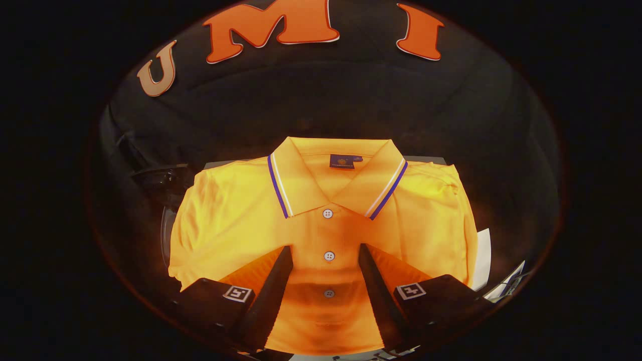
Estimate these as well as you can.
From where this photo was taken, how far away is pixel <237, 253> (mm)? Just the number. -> 146
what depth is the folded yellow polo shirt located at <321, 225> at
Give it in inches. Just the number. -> 6.6
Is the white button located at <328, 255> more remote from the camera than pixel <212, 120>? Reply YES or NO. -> NO
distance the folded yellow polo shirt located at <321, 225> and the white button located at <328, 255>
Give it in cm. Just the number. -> 3.7
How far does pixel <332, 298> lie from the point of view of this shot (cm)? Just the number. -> 12.2
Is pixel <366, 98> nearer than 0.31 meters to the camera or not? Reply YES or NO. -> NO
